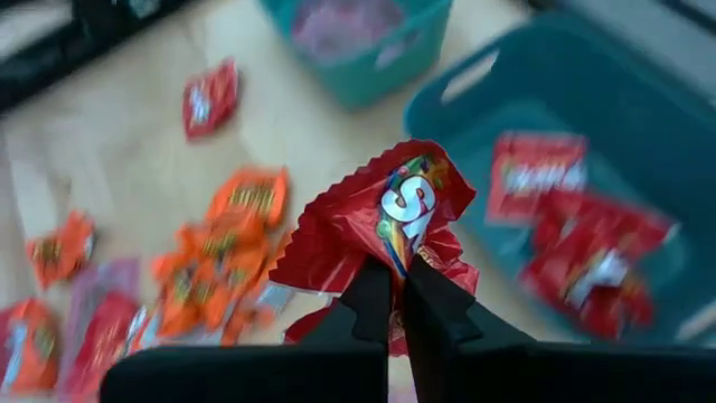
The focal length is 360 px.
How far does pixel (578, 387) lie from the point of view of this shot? 3.6 cm.
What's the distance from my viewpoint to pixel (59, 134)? 40.3 cm.
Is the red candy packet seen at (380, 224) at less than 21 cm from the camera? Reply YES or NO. YES.
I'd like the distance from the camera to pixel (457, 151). 30.6 cm.
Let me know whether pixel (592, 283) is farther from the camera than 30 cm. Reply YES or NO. NO.
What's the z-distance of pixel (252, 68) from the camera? 38.9 cm.
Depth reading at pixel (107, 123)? 39.6 cm.
